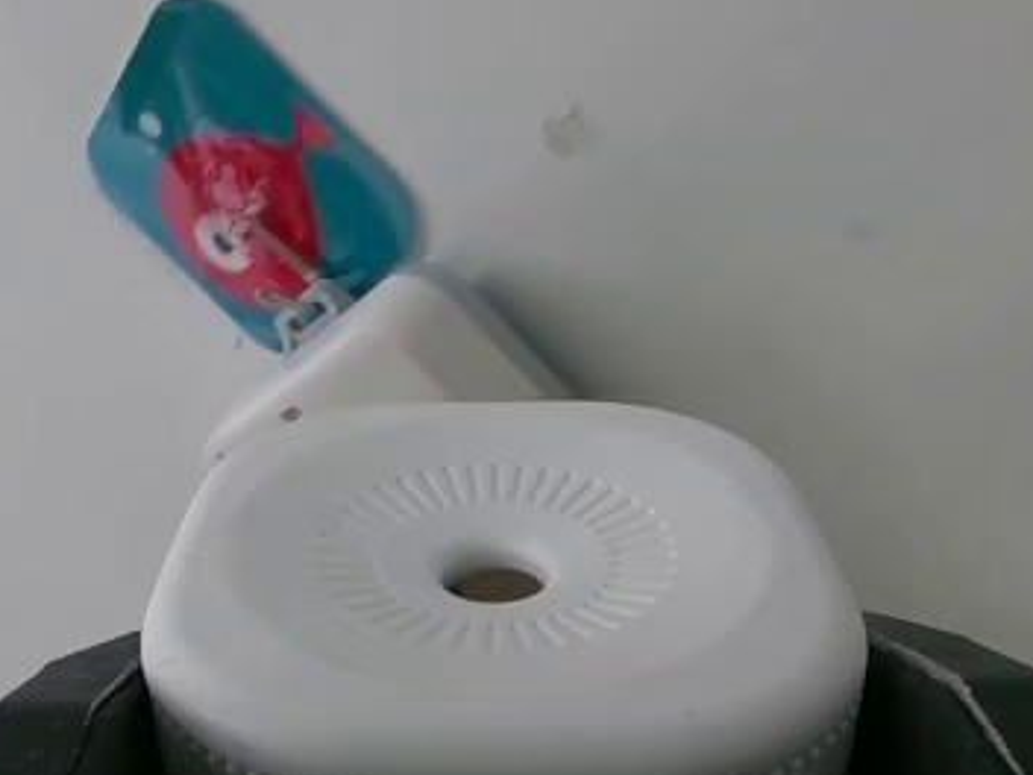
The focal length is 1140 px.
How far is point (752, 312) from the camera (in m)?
0.224
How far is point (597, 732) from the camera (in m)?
0.074
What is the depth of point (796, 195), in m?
0.203
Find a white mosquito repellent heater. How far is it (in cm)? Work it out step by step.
Location: (503, 670)
Opposite edges: (168, 766), (843, 766)
Apparent span = 843 - 168 = 675 px
Actual span ≈ 4.9 cm
Depth = focal length × actual span / apparent span = 1140 × 4.9 / 675 = 8.3 cm
